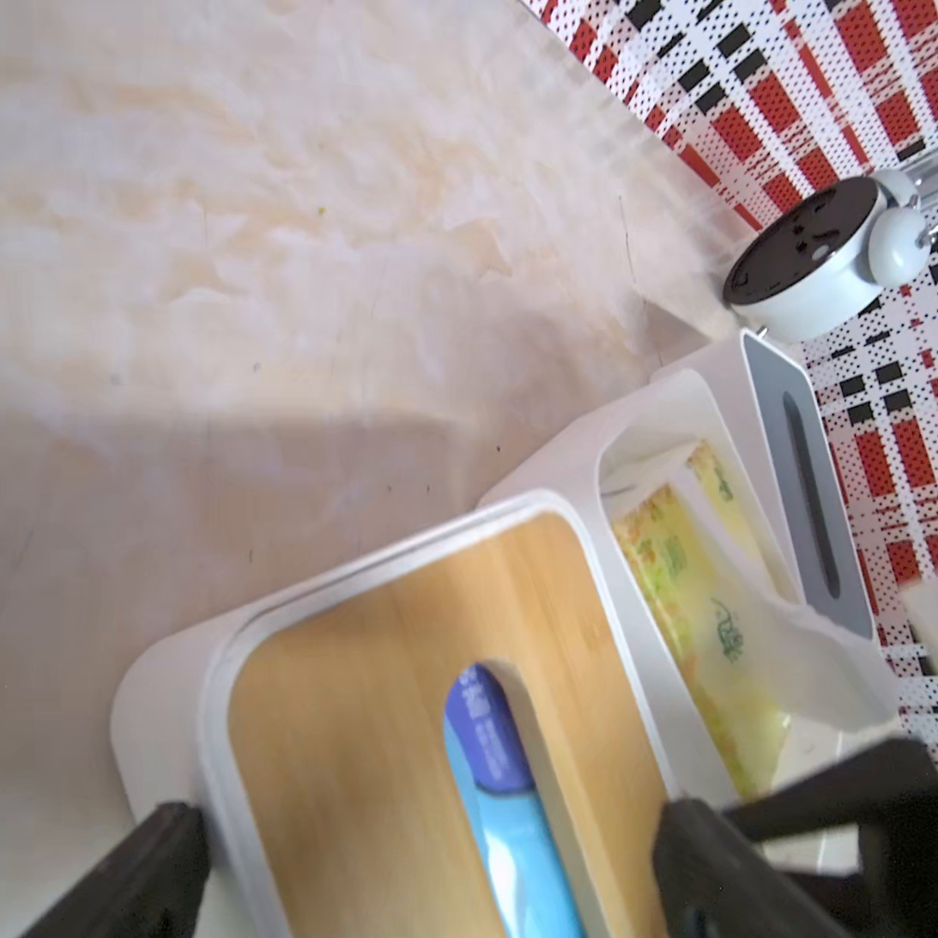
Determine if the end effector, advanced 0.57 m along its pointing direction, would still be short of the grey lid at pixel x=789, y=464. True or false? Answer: false
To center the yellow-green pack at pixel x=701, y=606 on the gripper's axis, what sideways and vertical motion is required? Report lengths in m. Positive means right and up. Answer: 0.104, -0.041
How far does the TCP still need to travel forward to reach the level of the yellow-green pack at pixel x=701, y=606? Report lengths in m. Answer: 0.117
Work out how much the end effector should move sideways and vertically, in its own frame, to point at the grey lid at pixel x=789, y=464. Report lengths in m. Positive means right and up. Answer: 0.203, -0.038
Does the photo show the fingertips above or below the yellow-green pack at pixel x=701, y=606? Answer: below
